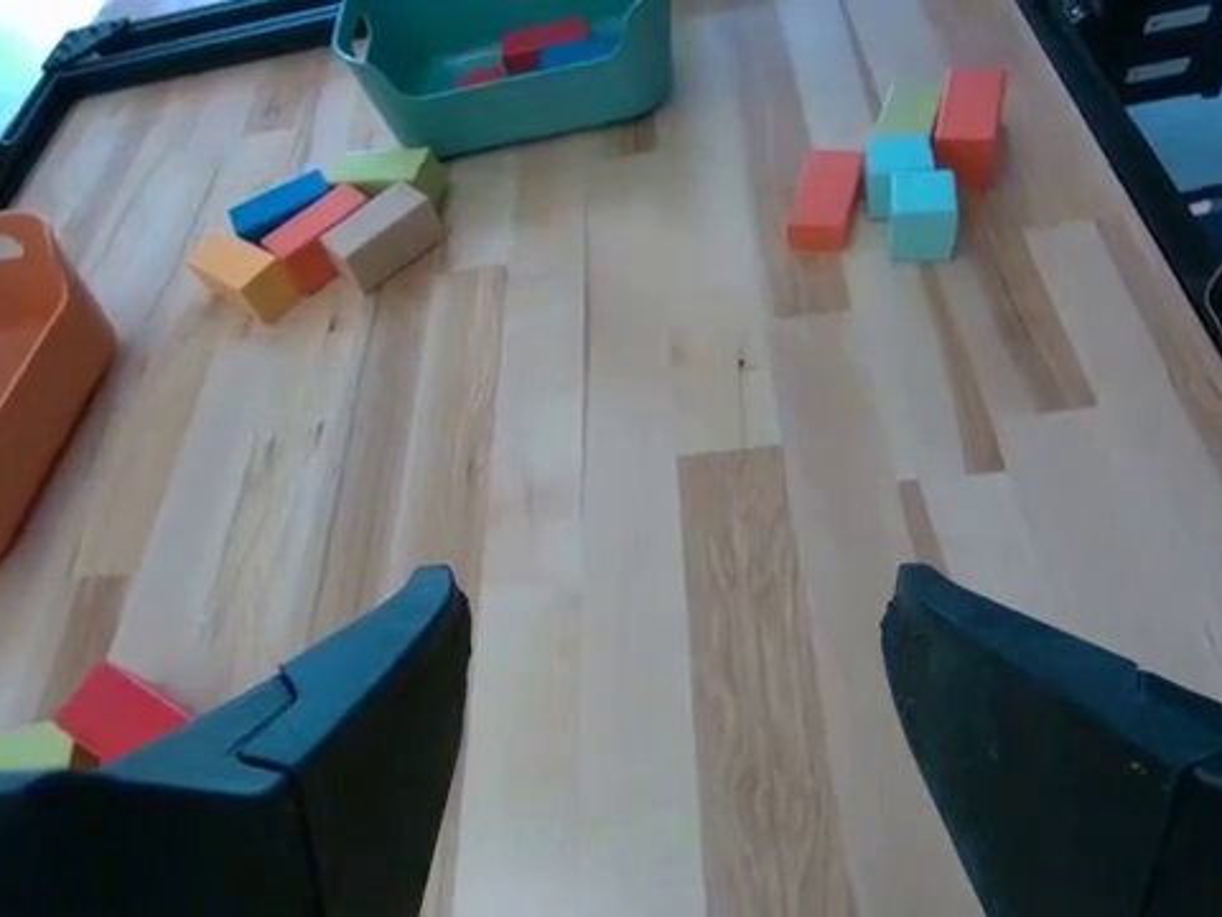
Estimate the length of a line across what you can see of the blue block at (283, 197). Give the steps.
True size ≈ 6.4 cm
Endpoints: (235, 233), (320, 171)
Apparent size = √((320 − 235)² + (233 − 171)²) = 105 px
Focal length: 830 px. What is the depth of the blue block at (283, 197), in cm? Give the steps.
Distance from the camera = focal length × true size ÷ apparent size = 830 × 6.4 ÷ 105 = 50.6 cm
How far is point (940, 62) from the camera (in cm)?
50.4
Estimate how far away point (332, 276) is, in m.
0.492
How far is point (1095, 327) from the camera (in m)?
0.372
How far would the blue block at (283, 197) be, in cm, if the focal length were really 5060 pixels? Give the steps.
Distance from the camera = focal length × true size ÷ apparent size = 5060 × 6.4 ÷ 105 = 308.4 cm
